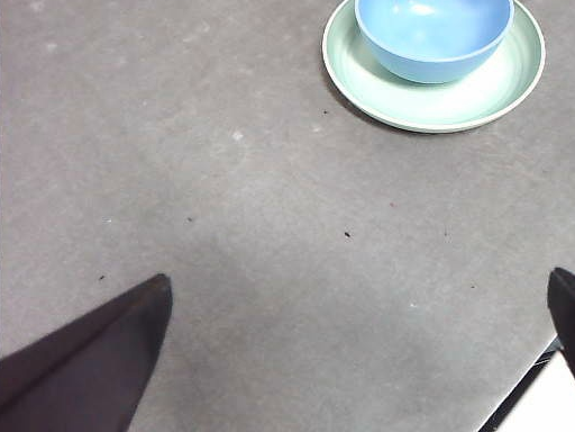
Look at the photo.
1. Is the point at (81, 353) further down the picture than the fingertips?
yes
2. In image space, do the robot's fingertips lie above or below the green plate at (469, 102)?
below
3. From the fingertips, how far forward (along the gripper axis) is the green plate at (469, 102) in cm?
32.7
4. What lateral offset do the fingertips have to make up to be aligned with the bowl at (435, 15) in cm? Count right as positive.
7.0
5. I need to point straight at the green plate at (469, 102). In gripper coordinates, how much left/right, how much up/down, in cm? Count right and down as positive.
9.2, 3.5
